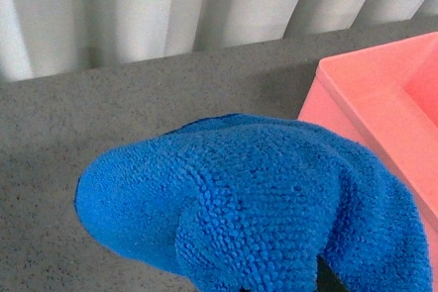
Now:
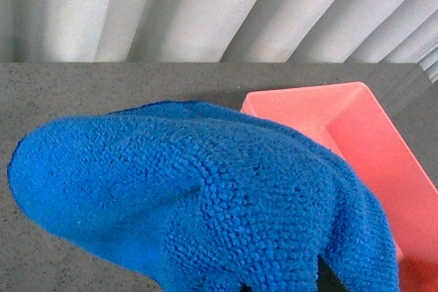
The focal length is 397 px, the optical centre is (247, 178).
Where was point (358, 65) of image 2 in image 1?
[428, 19]
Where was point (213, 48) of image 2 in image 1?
[275, 23]
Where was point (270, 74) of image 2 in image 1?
[335, 42]
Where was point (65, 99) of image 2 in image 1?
[144, 95]
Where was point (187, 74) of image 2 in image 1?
[253, 55]
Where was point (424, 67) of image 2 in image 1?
out of view
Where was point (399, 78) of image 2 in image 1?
out of view
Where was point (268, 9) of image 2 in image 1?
out of view
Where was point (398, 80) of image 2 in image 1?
out of view
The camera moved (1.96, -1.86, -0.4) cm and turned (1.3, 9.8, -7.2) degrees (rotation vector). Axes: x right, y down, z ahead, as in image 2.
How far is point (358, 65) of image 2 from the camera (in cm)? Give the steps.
Same point in image 1: (428, 19)
Lens distortion: small
With the camera's turn undone = (428, 19) rotated by (-1.3, -9.8, 7.2) degrees = (367, 57)
Shift in x = 367 − 358 = 9 px, too small to triangulate
Depth by eye ≈ 85.2 cm
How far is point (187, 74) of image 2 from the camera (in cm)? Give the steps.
Same point in image 1: (253, 55)
Lens distortion: small
With the camera's turn undone = (253, 55) rotated by (-1.3, -9.8, 7.2) degrees = (200, 61)
Shift in x = 200 − 187 = 13 px
Pixels from centre = 200 − 247 = -47 px
Depth = (focal length × move right − pixels from centre × move ahead) ÷ shift = (397 × 1.96 − (-47) × (-0.4)) ÷ 13 = (778.12 − 18.8) ÷ 13 = 759.32 ÷ 13 = 58.4 cm
